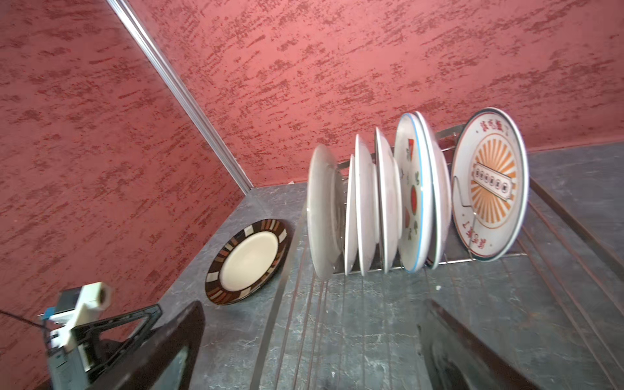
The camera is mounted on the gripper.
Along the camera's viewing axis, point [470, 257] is 0.293 m out.
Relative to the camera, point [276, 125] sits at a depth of 0.658 m.
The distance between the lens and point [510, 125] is 0.229 m.
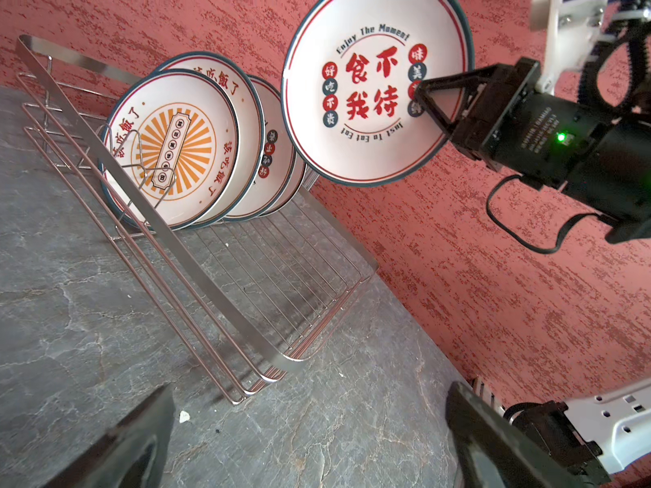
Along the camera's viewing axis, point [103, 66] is 0.318 m out.
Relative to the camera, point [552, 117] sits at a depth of 0.212 m.
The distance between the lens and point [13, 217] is 0.239 m.
